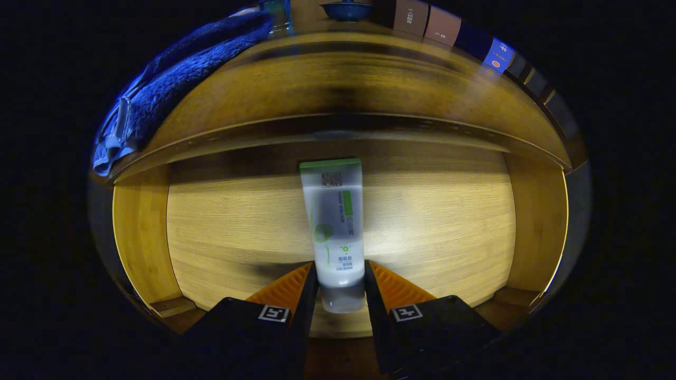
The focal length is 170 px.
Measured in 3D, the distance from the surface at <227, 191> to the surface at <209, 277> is 124 millimeters.
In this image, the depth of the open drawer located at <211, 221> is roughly 133 millimeters.
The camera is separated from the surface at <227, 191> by 132 millimeters.
